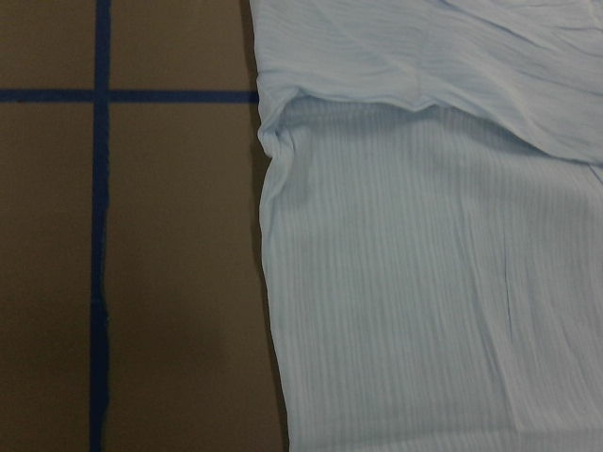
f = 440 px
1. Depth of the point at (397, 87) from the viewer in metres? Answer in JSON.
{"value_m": 0.32}
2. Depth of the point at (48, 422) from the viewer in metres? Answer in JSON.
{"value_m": 0.23}
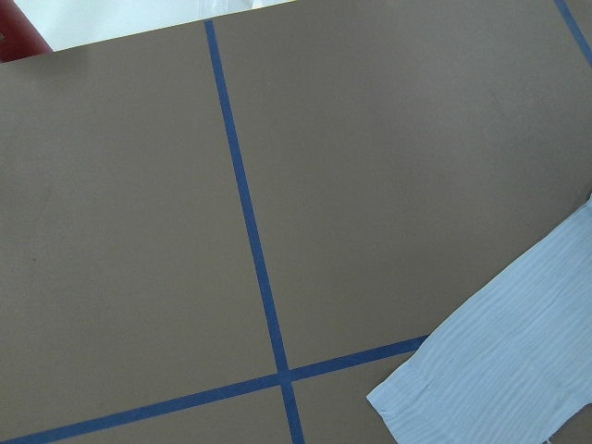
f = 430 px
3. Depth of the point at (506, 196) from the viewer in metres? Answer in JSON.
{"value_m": 0.42}
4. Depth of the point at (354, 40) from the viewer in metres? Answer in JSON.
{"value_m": 0.48}
